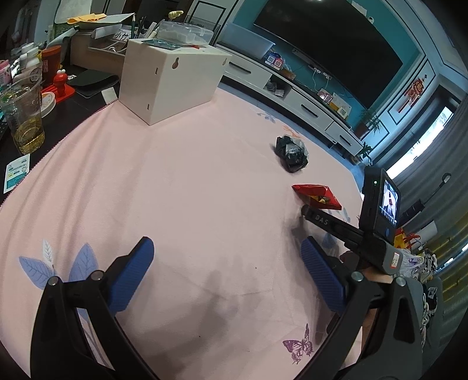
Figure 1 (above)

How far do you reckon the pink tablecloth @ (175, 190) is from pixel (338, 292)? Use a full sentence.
As the crow flies, the pink tablecloth @ (175, 190) to pixel (338, 292) is 0.192 m.
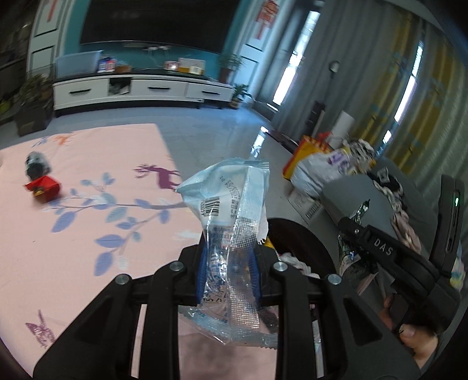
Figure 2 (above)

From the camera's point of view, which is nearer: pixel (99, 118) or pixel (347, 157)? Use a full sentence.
Depth-wise, of pixel (99, 118) and pixel (347, 157), the nearer is pixel (347, 157).
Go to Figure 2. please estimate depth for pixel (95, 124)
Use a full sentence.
Pixel (95, 124) appears at a camera distance of 1.167 m.
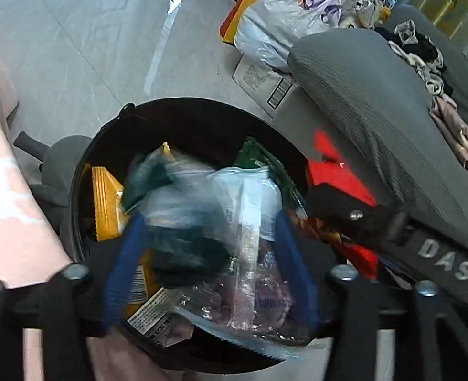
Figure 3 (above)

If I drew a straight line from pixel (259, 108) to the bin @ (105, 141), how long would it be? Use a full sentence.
The estimated distance from the bin @ (105, 141) to pixel (259, 108) is 0.863 m.
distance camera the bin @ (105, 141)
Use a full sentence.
Along the camera's viewing axis, the bin @ (105, 141) is 0.193 m out.
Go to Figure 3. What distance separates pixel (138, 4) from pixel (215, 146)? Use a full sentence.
A straight line from pixel (138, 4) to pixel (215, 146) would be 1.151 m long.
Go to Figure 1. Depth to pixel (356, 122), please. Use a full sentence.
Pixel (356, 122) lies at roughly 1.876 m from the camera.
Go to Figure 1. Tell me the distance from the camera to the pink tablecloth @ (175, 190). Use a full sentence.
The pink tablecloth @ (175, 190) sits 0.207 m from the camera.
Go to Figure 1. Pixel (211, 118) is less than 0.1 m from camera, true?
Nope.
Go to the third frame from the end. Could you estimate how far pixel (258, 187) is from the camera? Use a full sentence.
The distance from the camera to pixel (258, 187) is 0.277 m.
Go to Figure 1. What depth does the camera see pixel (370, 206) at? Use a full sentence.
The image puts pixel (370, 206) at a depth of 0.161 m.
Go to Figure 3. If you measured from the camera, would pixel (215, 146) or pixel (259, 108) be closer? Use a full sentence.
Looking at pixel (215, 146) and pixel (259, 108), the camera sits closer to pixel (215, 146).
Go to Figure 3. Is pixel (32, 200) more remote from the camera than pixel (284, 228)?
Yep.
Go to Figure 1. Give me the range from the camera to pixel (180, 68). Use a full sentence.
From where the picture was taken, pixel (180, 68) is about 0.202 m away.
